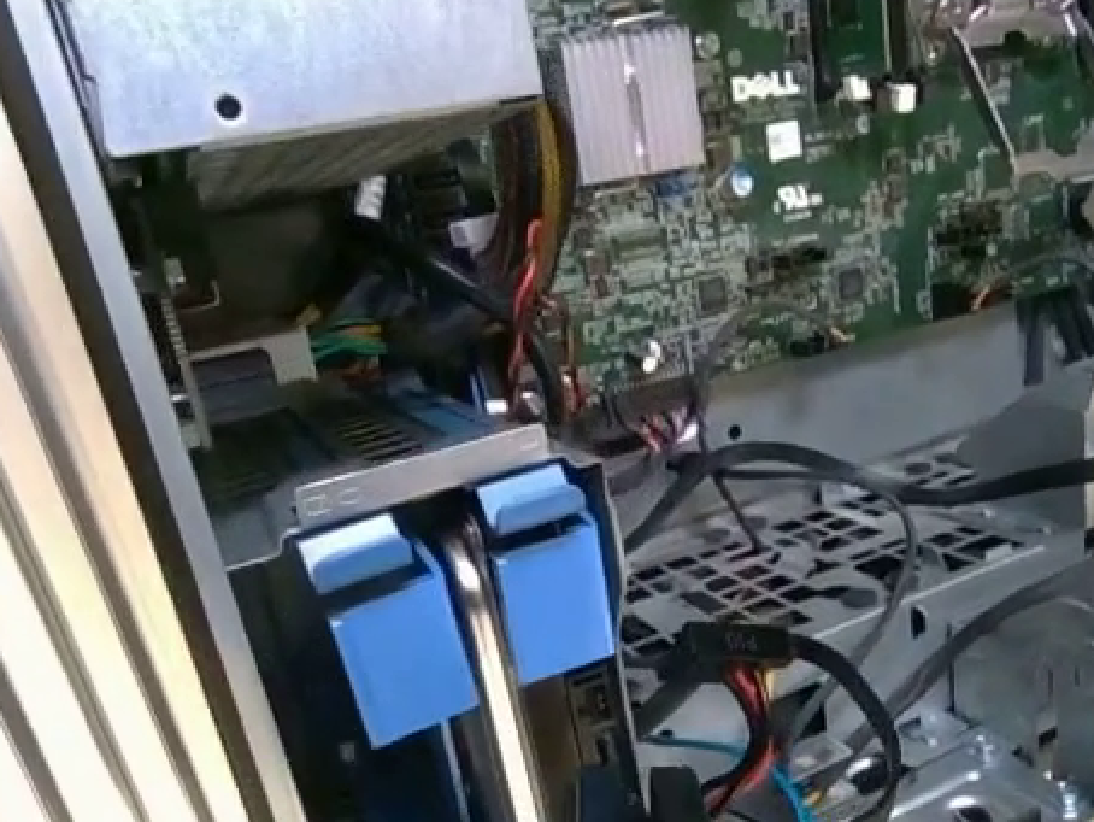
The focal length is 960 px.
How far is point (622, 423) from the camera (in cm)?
32.1
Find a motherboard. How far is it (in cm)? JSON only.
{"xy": [810, 169], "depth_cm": 33.1}
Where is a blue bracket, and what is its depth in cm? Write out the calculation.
Pixel: (377, 577)
Opposite edges: (339, 644), (449, 603)
Apparent span = sqrt((449 - 339)**2 + (644 - 603)**2) = 117 px
Physical span ~ 2.0 cm
Distance = focal length * physical span / apparent span = 960 * 2.0 / 117 = 16.4 cm
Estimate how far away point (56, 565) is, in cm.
29.3
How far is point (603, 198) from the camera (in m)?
0.30
